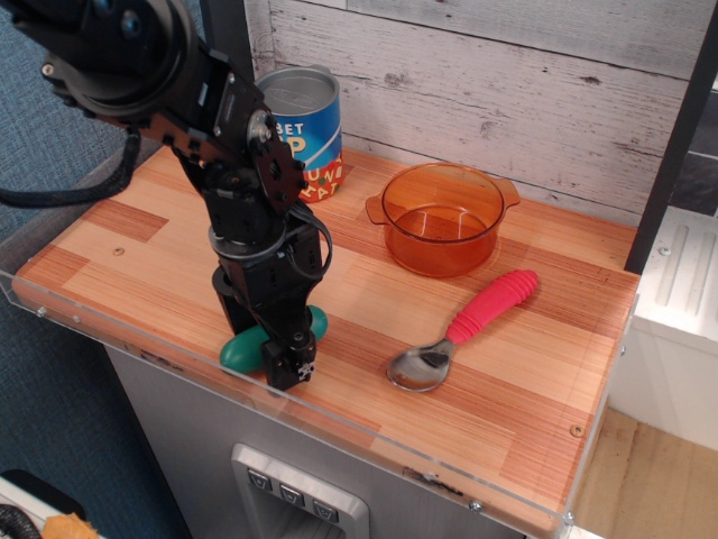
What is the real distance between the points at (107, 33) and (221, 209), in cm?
13.6
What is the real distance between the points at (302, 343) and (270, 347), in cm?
2.6
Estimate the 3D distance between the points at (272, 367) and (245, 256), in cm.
7.1
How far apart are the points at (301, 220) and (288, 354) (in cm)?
7.4
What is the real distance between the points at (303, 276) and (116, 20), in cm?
19.6
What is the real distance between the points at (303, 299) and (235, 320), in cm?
7.5
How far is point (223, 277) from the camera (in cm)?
41.1
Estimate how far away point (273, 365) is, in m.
0.374
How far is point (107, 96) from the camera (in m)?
0.227
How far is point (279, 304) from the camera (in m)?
0.375
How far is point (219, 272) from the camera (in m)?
0.414
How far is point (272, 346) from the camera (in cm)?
37.4
